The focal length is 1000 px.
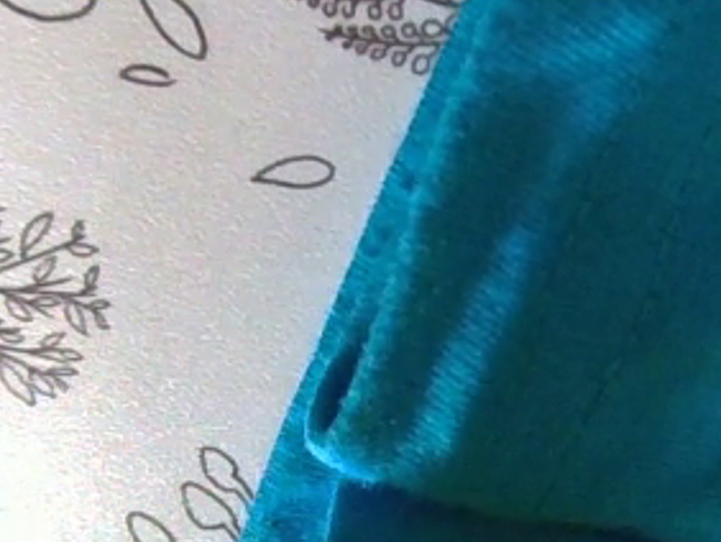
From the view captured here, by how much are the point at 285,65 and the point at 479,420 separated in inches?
1.25

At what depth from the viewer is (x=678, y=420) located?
81 millimetres

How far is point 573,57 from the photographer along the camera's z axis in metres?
0.072

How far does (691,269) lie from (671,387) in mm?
10

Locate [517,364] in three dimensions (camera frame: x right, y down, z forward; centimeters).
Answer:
(1.3, 0.8, 8.0)

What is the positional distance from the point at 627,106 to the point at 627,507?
1.38 inches

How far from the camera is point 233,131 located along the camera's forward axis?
78 mm

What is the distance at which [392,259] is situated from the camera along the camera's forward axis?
80 millimetres

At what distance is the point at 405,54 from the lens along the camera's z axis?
0.075 metres

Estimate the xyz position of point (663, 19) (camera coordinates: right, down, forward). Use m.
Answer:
(0.022, -0.019, 0.071)

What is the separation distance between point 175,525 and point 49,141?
35 mm

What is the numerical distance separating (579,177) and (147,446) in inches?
1.69

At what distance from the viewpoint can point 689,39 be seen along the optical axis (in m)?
0.072

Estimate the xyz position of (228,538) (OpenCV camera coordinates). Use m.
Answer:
(-0.011, 0.024, 0.092)

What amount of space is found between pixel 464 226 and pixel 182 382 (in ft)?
0.090

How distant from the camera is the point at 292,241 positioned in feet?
0.266

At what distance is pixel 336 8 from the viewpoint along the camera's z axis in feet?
0.244

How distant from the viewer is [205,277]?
0.082m
